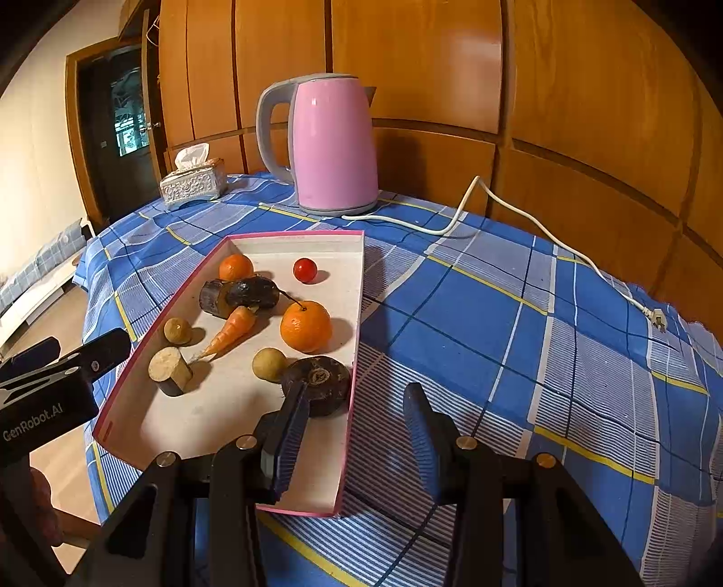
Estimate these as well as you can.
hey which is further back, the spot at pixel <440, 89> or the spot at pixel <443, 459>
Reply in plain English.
Looking at the spot at pixel <440, 89> and the spot at pixel <443, 459>, the one further back is the spot at pixel <440, 89>.
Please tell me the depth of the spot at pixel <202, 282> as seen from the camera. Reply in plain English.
The camera is separated from the spot at pixel <202, 282> by 11.1 inches.
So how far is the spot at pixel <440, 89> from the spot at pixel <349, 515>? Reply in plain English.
The 3D distance between the spot at pixel <440, 89> and the spot at pixel <349, 515> comes to 23.2 inches.
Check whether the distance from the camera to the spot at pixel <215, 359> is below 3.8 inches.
No.
